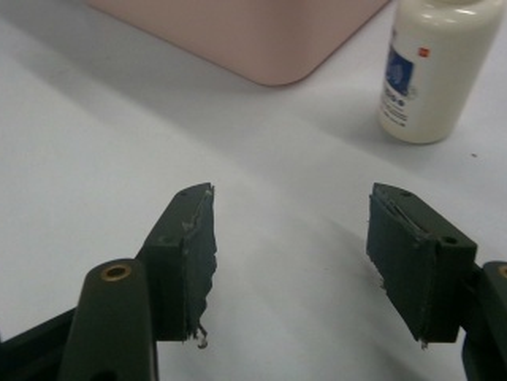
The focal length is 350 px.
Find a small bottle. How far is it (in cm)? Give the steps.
Location: (434, 67)
Opposite edges: (388, 58), (478, 76)
Apparent size = sqrt((478 - 388)**2 + (76 - 58)**2) = 92 px
Real size ~ 3.0 cm
Distance = focal length * real size / apparent size = 350 * 3.0 / 92 = 11.4 cm
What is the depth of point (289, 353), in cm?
10.5
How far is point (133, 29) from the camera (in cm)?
22.1
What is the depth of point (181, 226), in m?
0.07
